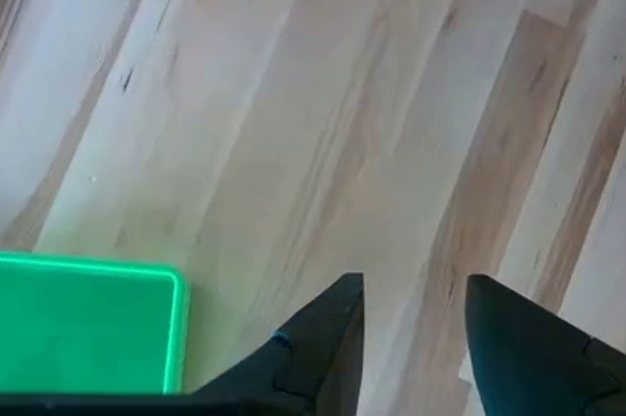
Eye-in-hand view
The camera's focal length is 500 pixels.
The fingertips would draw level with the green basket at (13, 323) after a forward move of 0.156 m.
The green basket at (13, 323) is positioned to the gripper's left.
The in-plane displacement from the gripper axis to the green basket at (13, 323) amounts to 0.229 m left and 0.107 m down.
